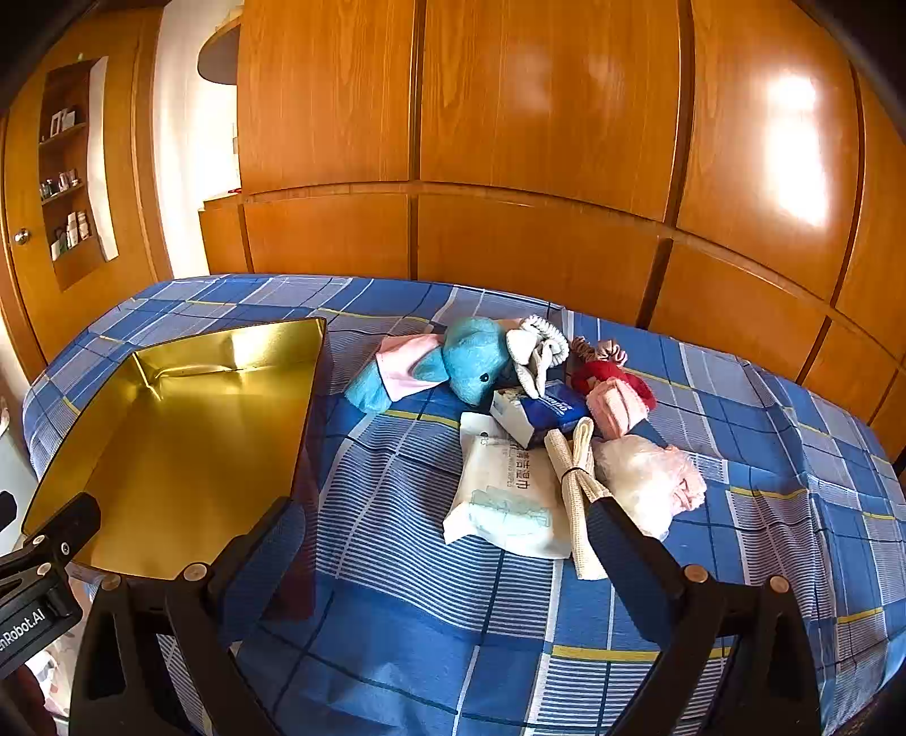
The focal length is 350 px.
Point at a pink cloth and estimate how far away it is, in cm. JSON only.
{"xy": [397, 356], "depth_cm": 27.6}
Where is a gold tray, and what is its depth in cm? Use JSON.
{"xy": [193, 435], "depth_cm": 26.6}
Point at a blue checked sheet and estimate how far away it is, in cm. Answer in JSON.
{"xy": [467, 637], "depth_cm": 15.8}
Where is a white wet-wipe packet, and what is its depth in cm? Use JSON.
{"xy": [508, 499], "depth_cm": 20.8}
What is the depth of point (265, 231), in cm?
56.9
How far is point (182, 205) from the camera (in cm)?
112.4
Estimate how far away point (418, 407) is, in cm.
30.0
